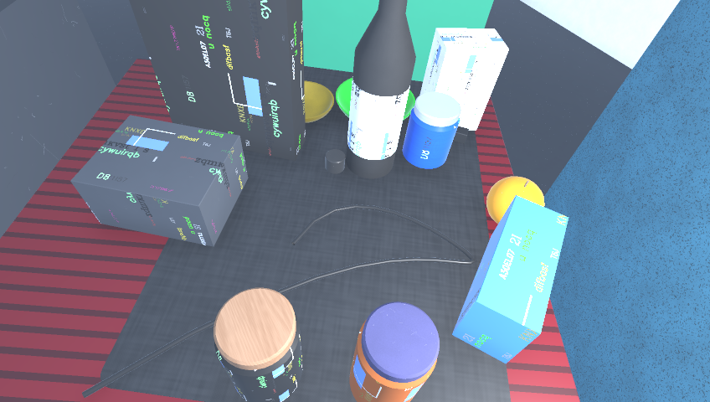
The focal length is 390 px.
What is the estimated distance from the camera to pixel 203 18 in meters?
0.465

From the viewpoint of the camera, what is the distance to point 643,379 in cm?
65.1

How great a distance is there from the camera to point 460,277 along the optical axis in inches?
19.81

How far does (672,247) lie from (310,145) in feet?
1.956

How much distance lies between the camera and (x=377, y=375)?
315 millimetres

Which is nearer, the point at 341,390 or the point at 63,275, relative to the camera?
the point at 341,390

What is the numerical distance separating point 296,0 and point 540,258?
0.401 m

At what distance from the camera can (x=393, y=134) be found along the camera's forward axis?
0.544 m

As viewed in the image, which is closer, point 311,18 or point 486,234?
point 486,234

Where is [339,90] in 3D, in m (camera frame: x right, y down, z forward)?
(-0.027, -0.194, 0.690)

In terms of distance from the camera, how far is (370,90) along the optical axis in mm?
484

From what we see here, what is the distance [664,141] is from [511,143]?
4.504 ft

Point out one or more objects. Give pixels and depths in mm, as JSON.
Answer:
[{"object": "box", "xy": [513, 281], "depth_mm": 402}, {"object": "jar", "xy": [393, 353], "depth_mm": 310}, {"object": "cylinder", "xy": [335, 161], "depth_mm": 585}]

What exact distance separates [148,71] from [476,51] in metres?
0.589

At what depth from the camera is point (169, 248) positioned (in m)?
0.497

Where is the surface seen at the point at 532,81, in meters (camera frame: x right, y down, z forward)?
(1.076, -0.722, 2.369)

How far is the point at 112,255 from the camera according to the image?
0.486 m
